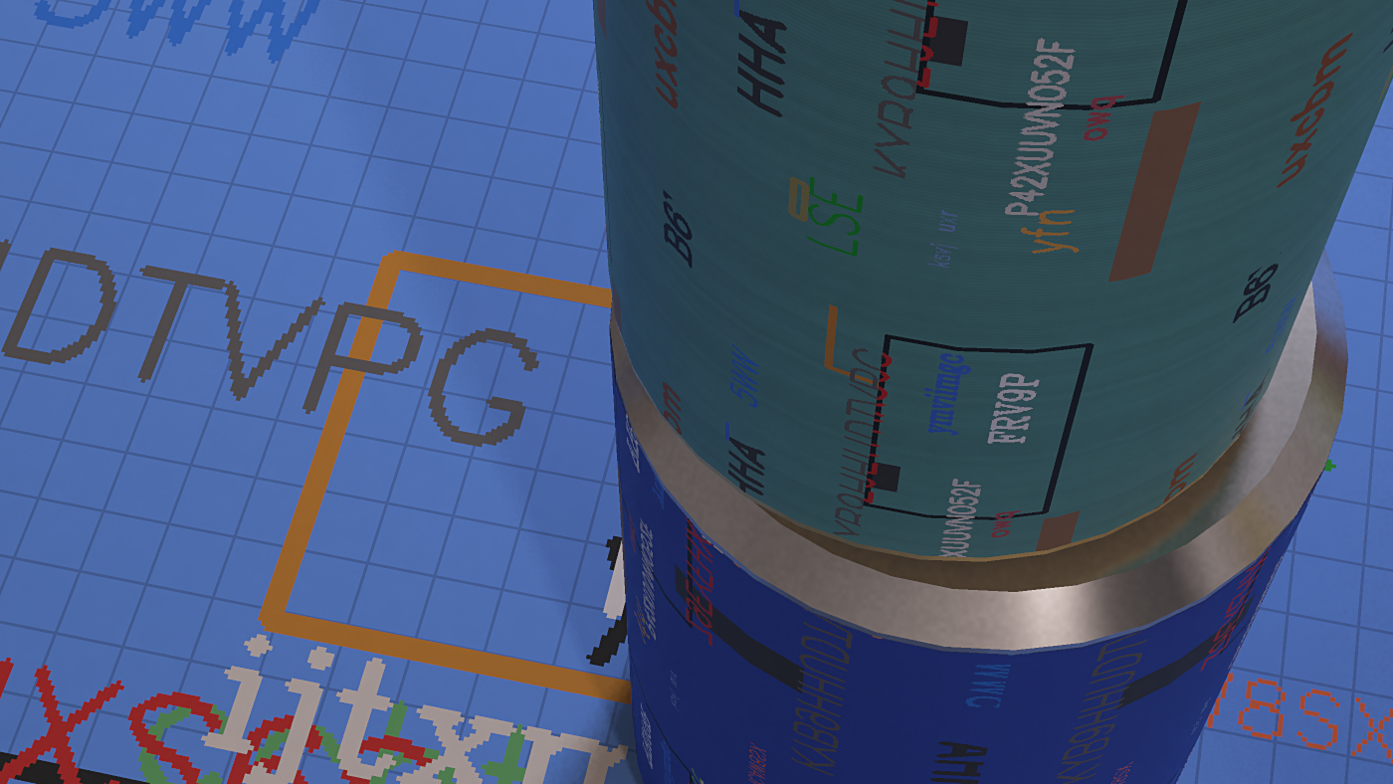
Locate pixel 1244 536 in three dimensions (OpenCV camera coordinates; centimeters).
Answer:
(5.2, 1.4, 22.2)

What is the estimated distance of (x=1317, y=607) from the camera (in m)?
0.34

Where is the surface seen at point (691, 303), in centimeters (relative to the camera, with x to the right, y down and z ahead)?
(0.0, -0.7, 19.8)

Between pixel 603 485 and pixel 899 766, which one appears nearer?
pixel 899 766

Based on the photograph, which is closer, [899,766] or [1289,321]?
[1289,321]

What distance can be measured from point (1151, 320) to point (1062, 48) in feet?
0.12

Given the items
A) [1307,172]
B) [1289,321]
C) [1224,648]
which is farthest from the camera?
[1224,648]

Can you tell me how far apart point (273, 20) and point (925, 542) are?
0.713 ft

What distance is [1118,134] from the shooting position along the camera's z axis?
0.16 metres

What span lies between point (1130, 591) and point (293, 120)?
20.5 centimetres

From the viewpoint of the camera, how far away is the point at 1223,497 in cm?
22.2

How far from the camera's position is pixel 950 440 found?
0.641ft

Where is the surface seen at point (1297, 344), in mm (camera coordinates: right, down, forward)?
(59, -5, 231)

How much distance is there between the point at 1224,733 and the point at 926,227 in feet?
0.58

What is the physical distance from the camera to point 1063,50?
5.97 inches

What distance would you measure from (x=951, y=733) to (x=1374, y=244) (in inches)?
6.58

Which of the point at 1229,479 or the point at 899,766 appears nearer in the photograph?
the point at 1229,479

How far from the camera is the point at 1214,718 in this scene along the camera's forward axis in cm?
32.9

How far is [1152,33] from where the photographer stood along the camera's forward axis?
151 millimetres

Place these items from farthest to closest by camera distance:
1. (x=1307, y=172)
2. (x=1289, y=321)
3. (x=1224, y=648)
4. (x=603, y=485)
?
(x=603, y=485), (x=1224, y=648), (x=1289, y=321), (x=1307, y=172)

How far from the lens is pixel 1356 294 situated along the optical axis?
36.5 cm

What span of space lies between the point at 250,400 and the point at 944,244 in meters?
0.20

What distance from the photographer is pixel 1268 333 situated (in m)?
0.20
